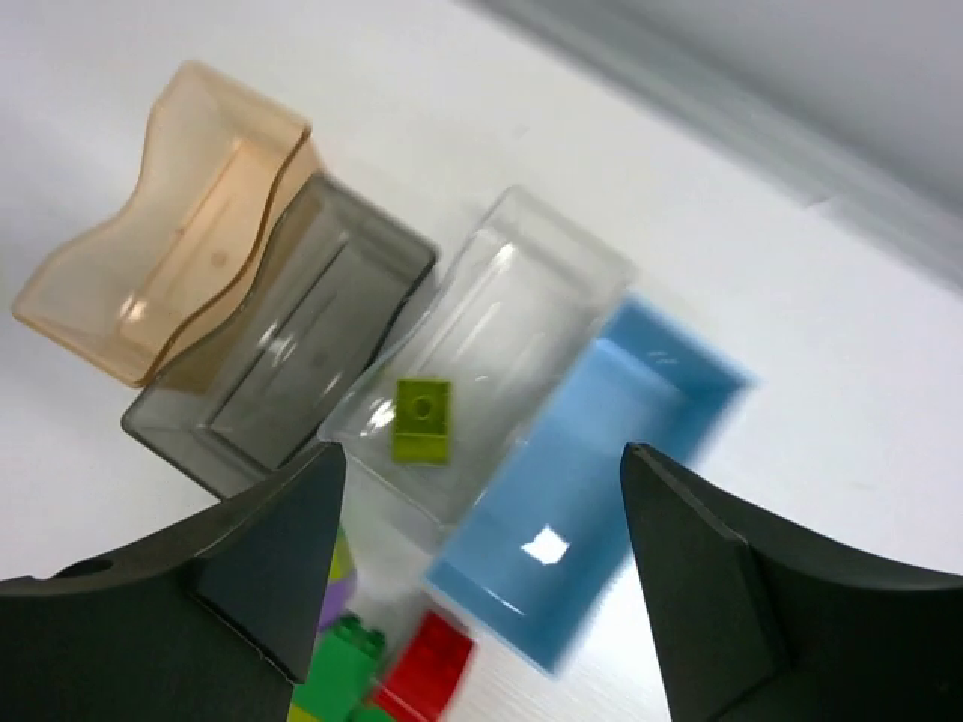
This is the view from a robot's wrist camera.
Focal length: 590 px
Prompt: Is the gripper more to the left than the light blue bin seen at <527, 564> is?
Response: Yes

Prompt: What's the remaining forward stroke to the green brick seen at <423, 399>? Give it in metres. Number only.
Response: 0.125

Prompt: Is the green brick seen at <423, 399> right of the gripper or left of it?
Response: left

Prompt: remaining fingertip advance to the light blue bin seen at <527, 564>? Give it in metres. Number only.
Response: 0.055

